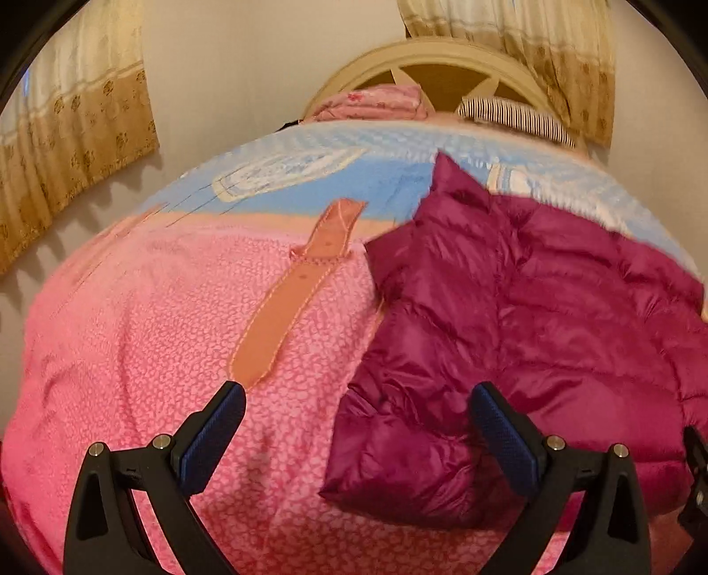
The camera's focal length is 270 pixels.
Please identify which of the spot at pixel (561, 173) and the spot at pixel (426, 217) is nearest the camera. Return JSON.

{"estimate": "spot at pixel (426, 217)"}

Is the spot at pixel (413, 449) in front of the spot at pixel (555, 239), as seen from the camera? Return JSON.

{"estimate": true}

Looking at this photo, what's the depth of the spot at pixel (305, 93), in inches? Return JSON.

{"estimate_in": 57.6}

